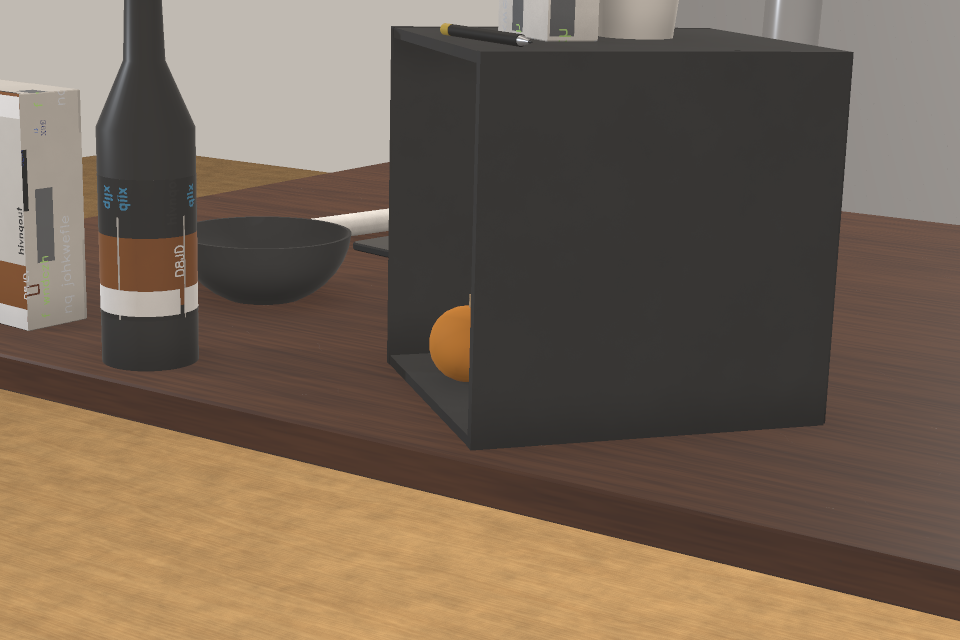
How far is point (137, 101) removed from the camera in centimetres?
125.7

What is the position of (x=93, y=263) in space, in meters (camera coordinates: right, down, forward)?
(-0.390, -0.057, 1.683)

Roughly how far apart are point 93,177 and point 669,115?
612.4cm

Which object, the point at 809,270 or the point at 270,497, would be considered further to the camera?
the point at 270,497

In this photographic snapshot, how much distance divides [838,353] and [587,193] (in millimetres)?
394

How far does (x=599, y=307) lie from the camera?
112.8 centimetres

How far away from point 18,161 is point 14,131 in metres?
0.025

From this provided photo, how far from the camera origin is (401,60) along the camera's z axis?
127.9 centimetres

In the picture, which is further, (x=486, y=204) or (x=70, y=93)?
(x=70, y=93)

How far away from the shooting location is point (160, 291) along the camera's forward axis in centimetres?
128.5

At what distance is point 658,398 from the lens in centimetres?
115.8

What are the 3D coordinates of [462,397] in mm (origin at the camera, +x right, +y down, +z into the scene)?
(-13, 57, 1221)

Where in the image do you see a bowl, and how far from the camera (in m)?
(269, 265), 1.474 m

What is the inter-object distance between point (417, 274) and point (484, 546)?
1736 millimetres

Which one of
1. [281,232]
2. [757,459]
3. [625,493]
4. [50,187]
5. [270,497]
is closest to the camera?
[625,493]

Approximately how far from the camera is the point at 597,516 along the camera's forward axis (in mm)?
1058

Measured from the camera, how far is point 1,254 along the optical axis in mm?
1413

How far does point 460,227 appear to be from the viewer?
1.325 m
